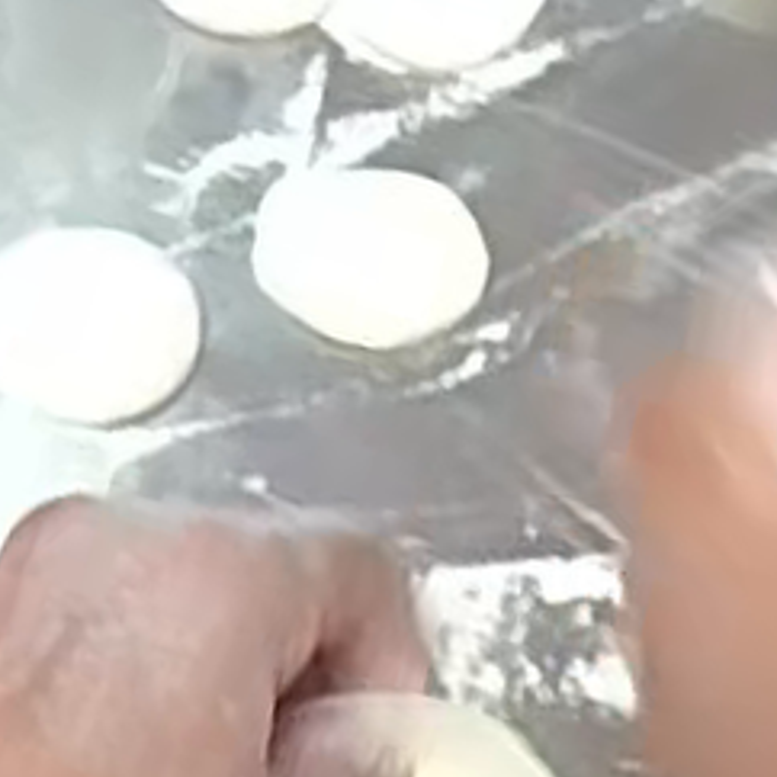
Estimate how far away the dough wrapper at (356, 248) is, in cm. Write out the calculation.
Edge pixels: (250, 259), (490, 259)
Actual span ≈ 4.7 cm
Span in pixels = 490 - 250 = 240 px
Focal length ≈ 2110 px
Depth = focal length · actual span / span in pixels = 2110 · 4.7 / 240 = 41.3 cm
